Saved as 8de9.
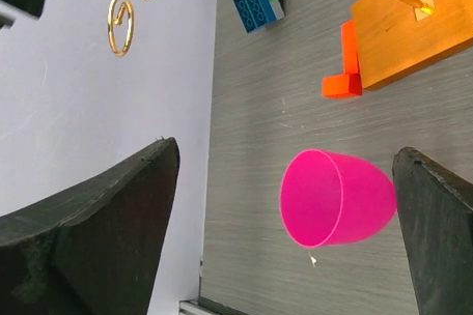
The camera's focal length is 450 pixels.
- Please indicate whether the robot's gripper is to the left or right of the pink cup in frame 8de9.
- left
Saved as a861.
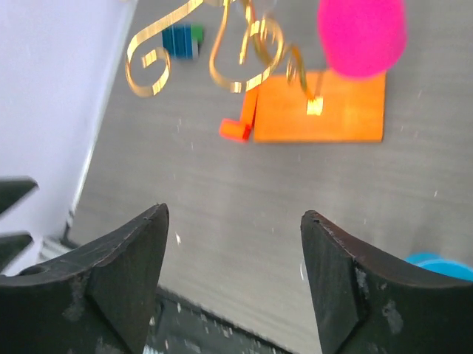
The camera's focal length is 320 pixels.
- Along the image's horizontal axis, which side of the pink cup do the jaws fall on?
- left
